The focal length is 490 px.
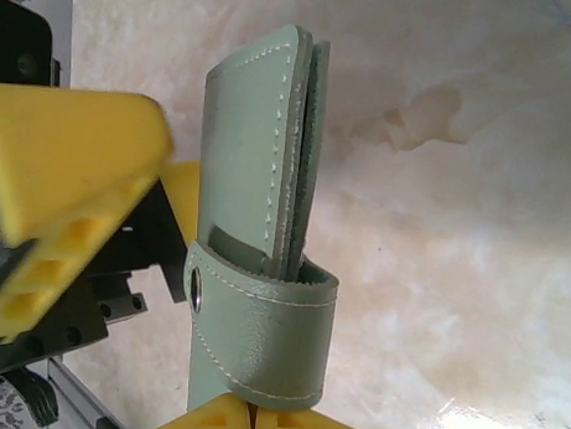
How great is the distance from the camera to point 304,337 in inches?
3.22

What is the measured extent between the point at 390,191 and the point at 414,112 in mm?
38

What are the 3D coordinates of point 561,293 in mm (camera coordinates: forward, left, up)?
(181, -100, -29)

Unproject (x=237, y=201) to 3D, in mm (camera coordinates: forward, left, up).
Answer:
(94, 9, 2)

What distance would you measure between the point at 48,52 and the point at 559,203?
0.668 ft

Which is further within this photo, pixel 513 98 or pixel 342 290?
pixel 342 290

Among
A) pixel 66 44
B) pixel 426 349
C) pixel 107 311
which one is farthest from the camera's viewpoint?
pixel 66 44

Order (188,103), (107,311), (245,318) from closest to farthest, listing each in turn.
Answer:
(245,318) < (107,311) < (188,103)

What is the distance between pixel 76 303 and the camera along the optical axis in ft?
0.529

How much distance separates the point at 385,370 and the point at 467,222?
8.2 cm

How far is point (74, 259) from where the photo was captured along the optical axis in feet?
0.349

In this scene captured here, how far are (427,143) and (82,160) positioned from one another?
0.167 meters

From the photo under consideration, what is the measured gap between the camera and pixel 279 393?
82 millimetres

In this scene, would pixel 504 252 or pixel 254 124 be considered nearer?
pixel 254 124

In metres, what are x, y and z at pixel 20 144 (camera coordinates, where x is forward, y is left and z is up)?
(0.091, 0.051, 0.013)

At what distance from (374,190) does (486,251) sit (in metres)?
0.063

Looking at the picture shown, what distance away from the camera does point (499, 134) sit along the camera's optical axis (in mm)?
200

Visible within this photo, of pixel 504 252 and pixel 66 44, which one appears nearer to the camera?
pixel 504 252

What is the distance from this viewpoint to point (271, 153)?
84 mm

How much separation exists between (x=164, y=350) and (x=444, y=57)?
31.8 cm

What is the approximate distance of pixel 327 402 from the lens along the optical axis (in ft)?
0.872

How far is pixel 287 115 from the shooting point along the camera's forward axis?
0.081 m

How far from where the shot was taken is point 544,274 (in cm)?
18.6
